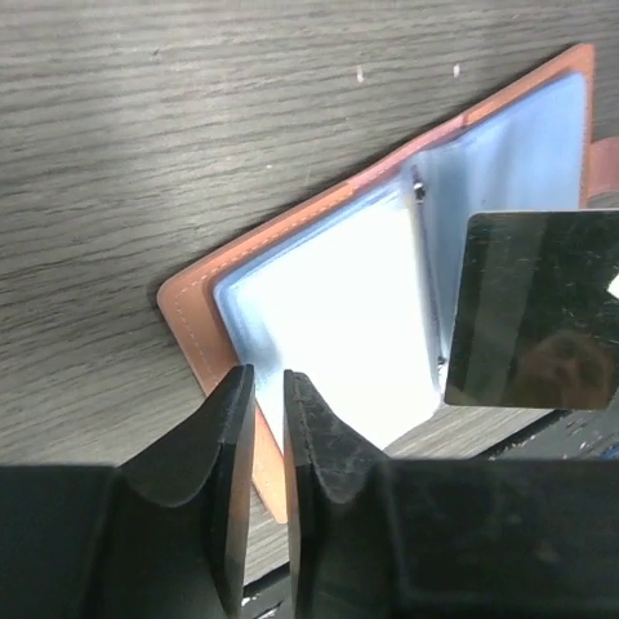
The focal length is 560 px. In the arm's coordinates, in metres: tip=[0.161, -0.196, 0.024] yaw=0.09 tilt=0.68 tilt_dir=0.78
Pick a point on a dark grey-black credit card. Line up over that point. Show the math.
Dark grey-black credit card: pixel (542, 310)
Spot straight below the gripper: (253, 369)
Gap right in the picture ~ 0.077 m
Gap up in the picture ~ 0.012 m
Picture right, in the arm's axes = (cos(yaw), sin(yaw)) = (cos(0.09), sin(0.09)) = (0.996, 0.090)
Picture up, in the arm's axes = (-sin(yaw), cos(yaw)) = (-0.090, 0.996)
Move = gap right * picture right + gap up * picture up = 0.077 * (0.996, 0.090) + 0.012 * (-0.090, 0.996) = (0.076, 0.019) m
Target = tip + move = (0.161, -0.196) + (0.076, 0.019) = (0.237, -0.177) m
Distance to move = sqrt(0.076**2 + 0.019**2) = 0.078 m
Already lined up (within 0.02 m)? 0.078 >= 0.02, so no
